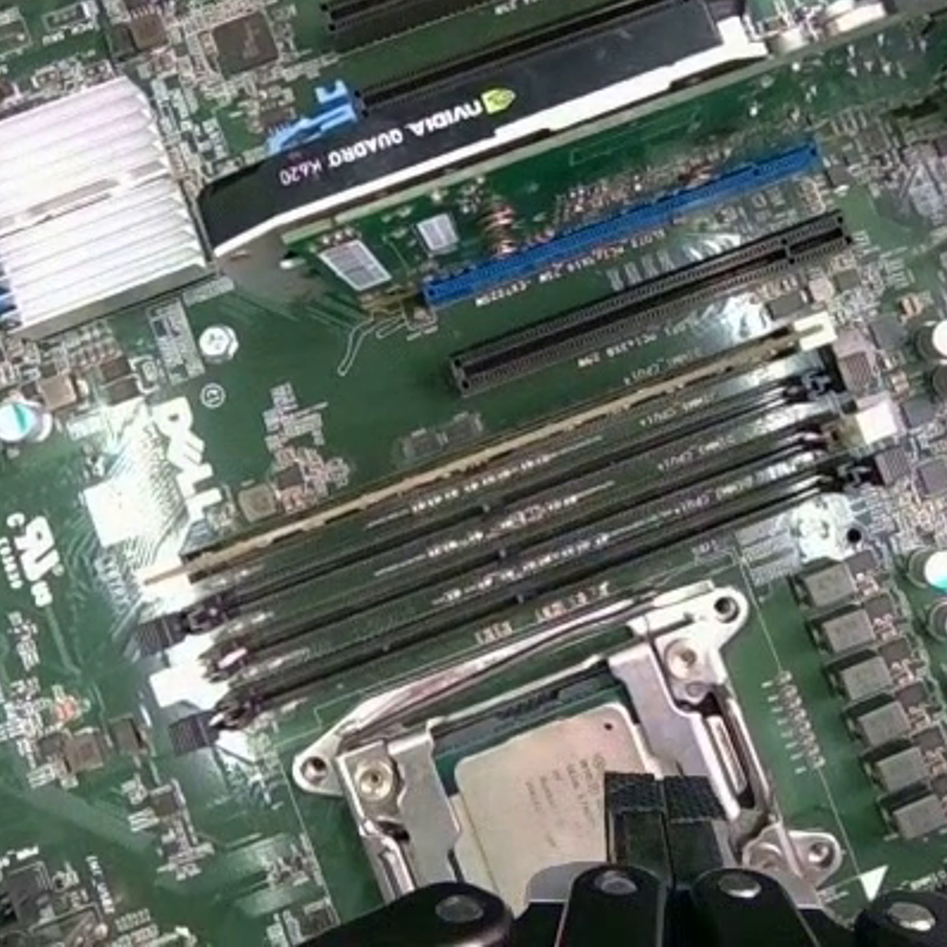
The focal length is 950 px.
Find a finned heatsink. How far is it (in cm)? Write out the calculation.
Pixel: (77, 210)
Endpoints: (36, 107), (113, 309)
Size in pixels = sqrt((113 - 36)^2 + (309 - 107)^2) = 216 px
Physical size ≈ 4.5 cm
Depth = focal length * physical size / size in pixels = 950 * 4.5 / 216 = 19.8 cm
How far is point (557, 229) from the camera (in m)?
0.189
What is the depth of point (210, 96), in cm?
20.7
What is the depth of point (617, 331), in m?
0.202
